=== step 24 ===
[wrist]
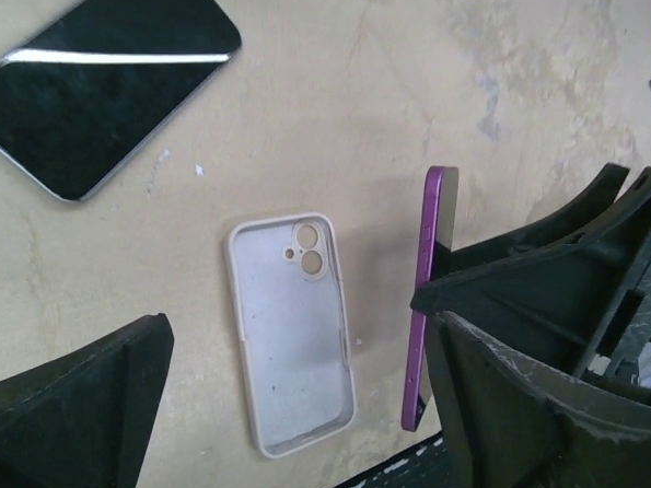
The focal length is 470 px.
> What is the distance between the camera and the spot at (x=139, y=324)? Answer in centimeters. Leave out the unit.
13
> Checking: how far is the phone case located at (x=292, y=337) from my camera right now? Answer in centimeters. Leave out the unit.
31
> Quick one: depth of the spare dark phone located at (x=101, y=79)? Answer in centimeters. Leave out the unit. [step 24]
24
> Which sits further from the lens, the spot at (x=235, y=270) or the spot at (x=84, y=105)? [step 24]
spot at (x=235, y=270)
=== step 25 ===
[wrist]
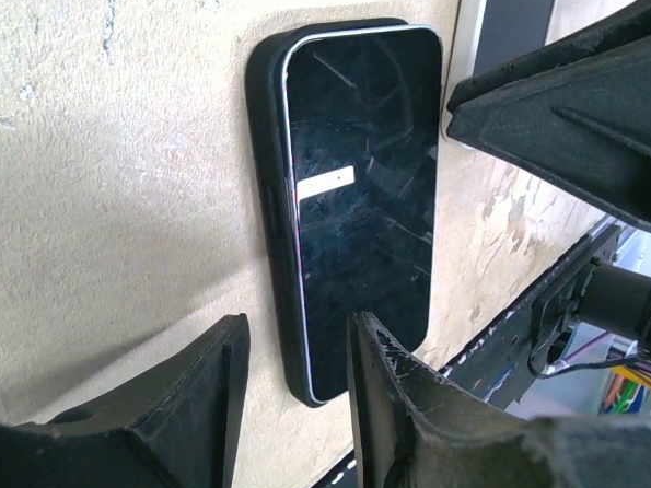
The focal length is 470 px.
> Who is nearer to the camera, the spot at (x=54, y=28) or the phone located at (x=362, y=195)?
spot at (x=54, y=28)
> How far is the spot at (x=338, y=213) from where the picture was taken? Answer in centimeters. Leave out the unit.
17
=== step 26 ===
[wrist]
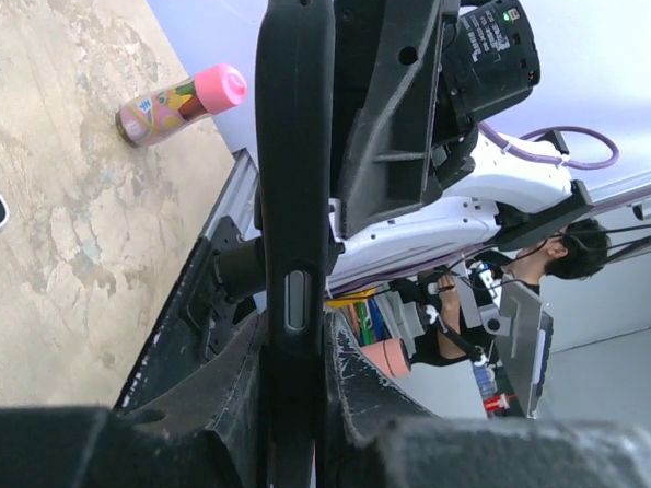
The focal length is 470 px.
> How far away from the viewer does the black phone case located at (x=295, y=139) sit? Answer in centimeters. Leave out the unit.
9
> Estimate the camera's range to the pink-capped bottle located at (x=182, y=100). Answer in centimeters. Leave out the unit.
45
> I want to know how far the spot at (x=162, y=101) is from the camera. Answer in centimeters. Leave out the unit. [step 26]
46
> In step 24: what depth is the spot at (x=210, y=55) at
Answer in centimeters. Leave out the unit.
27
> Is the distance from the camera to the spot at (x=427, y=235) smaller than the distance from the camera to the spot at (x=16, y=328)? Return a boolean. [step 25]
False
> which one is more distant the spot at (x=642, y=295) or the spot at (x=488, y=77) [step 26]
spot at (x=642, y=295)
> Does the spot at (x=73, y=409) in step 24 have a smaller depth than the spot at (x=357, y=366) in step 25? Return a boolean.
True
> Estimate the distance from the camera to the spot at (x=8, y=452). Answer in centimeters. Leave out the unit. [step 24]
7
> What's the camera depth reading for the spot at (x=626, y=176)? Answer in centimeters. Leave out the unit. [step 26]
78
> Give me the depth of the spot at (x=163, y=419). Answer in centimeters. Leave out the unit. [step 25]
7
